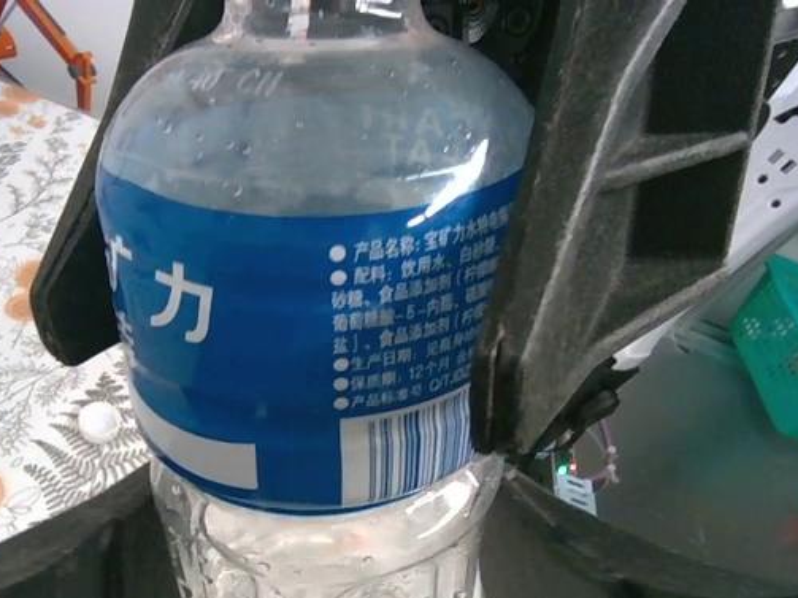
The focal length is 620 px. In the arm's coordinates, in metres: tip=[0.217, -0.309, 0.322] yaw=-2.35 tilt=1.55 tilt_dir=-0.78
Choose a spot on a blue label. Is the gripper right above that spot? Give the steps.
Blue label: at (302, 345)
Spot straight below the gripper: (330, 460)
Error right in the picture ≈ -0.024 m
Error up in the picture ≈ -0.032 m, ignoring height (the point only appears above the landing spot because of the viewpoint)
Picture right, in the arm's axes = (cos(yaw), sin(yaw)) = (cos(-2.35), sin(-2.35)) = (-0.703, -0.711)
Picture up, in the arm's axes = (-sin(yaw), cos(yaw)) = (0.711, -0.703)
Move = error right * picture right + error up * picture up = -0.024 * (-0.703, -0.711) + (-0.032) * (0.711, -0.703) = (-0.006, 0.040) m
Goal = tip + move = (0.217, -0.309) + (-0.006, 0.040) = (0.211, -0.269) m
Length of the move = sqrt((-0.006)^2 + 0.040^2) = 0.040 m
Lined up (within 0.02 m)? 0.040 >= 0.02, so no
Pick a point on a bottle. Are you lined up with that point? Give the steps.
Bottle: at (308, 175)
Spot straight below the gripper: (330, 460)
Error right in the picture ≈ -0.028 m
Error up in the picture ≈ -0.020 m, ignoring height (the point only appears above the landing spot because of the viewpoint)
Picture right, in the arm's axes = (cos(yaw), sin(yaw)) = (cos(-2.35), sin(-2.35)) = (-0.703, -0.711)
Picture up, in the arm's axes = (-sin(yaw), cos(yaw)) = (0.711, -0.703)
Move = error right * picture right + error up * picture up = -0.028 * (-0.703, -0.711) + (-0.020) * (0.711, -0.703) = (0.005, 0.034) m
Goal = tip + move = (0.217, -0.309) + (0.005, 0.034) = (0.222, -0.275) m
Length of the move = sqrt(0.005^2 + 0.034^2) = 0.034 m
Lined up (within 0.02 m)? 0.034 >= 0.02, so no
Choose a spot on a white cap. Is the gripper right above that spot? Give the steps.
White cap: at (100, 419)
Spot straight below the gripper: (330, 460)
Error right in the picture ≈ -0.103 m
Error up in the picture ≈ 0.201 m
Picture right, in the arm's axes = (cos(yaw), sin(yaw)) = (cos(-2.35), sin(-2.35)) = (-0.703, -0.711)
Picture up, in the arm's axes = (-sin(yaw), cos(yaw)) = (0.711, -0.703)
Move = error right * picture right + error up * picture up = -0.103 * (-0.703, -0.711) + 0.201 * (0.711, -0.703) = (0.215, -0.068) m
Goal = tip + move = (0.217, -0.309) + (0.215, -0.068) = (0.432, -0.377) m
Length of the move = sqrt(0.215^2 + (-0.068)^2) = 0.225 m
Lined up (within 0.02 m)? 0.225 >= 0.02, so no
